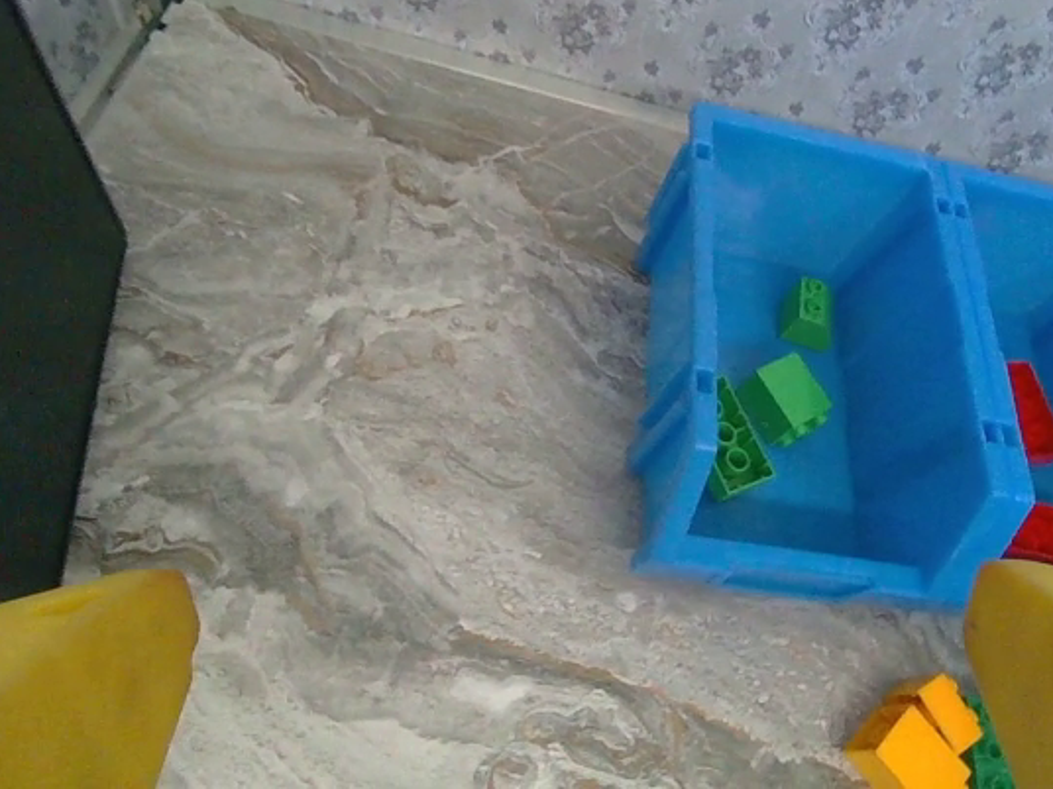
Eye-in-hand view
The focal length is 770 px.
Edge to edge, the green lego seen at (784,401) spans 4 cm.
The real-world distance between the green lego seen at (784,401) and the orange lego seen at (938,695) is approximately 16 cm.
